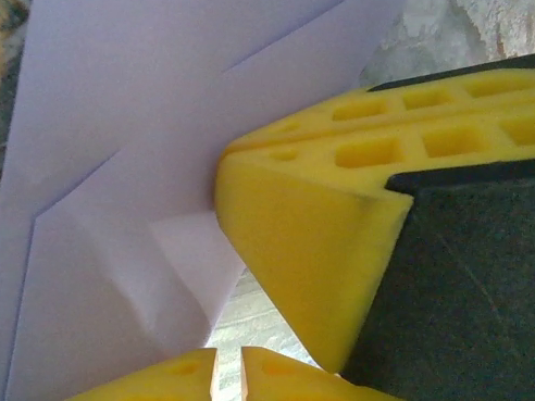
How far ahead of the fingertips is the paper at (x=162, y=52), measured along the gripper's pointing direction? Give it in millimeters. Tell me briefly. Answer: 8 millimeters from the fingertips.
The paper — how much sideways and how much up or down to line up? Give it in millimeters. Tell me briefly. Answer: Adjust 11 millimeters to the left and 65 millimeters up.
